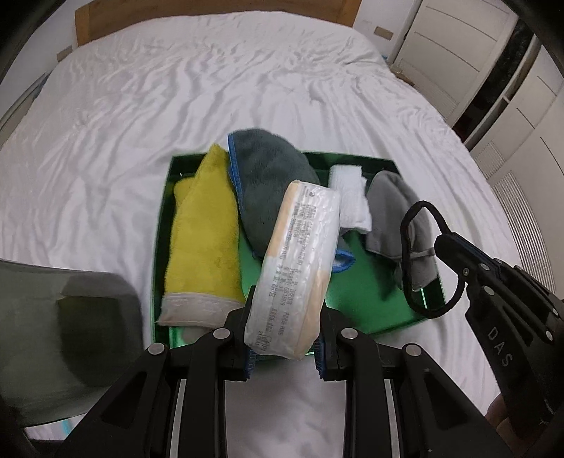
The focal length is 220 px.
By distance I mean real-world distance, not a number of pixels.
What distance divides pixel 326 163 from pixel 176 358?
0.837 ft

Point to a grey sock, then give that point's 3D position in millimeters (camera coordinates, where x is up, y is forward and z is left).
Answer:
(394, 204), at (35, 209, -121)

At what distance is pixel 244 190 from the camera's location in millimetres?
193

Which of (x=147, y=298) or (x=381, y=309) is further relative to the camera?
(x=381, y=309)

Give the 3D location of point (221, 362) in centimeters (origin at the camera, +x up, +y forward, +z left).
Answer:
(-4.5, 6.6, 2.1)

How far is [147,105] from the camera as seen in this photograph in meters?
0.28

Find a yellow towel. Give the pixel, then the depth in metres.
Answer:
[204, 229], 0.172 metres

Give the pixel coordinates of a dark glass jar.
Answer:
[67, 334]

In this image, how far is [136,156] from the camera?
0.22 metres

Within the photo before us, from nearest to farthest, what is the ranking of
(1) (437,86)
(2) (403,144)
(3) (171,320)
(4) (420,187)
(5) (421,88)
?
(3) (171,320), (4) (420,187), (2) (403,144), (1) (437,86), (5) (421,88)

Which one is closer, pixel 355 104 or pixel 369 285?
pixel 369 285

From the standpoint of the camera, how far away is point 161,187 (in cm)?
21.1

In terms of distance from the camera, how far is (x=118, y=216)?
0.616ft

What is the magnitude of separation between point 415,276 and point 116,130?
0.45 m

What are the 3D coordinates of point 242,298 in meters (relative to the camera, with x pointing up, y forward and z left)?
(-0.047, 0.161, 0.030)

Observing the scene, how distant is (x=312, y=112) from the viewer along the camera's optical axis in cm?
31.8

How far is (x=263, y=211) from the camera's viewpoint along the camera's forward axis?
7.14 inches

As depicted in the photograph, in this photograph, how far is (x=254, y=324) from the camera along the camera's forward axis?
0.233 ft

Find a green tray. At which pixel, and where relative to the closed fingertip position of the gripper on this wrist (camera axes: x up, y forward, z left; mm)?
(370, 310), offset (-39, 66, -90)

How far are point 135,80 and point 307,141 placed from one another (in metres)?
0.46

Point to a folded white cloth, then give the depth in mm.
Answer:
[348, 197], 221 mm

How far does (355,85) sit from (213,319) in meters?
0.59

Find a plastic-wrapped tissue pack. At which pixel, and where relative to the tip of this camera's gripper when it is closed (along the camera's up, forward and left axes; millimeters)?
[296,267], offset (24, -56, -5)
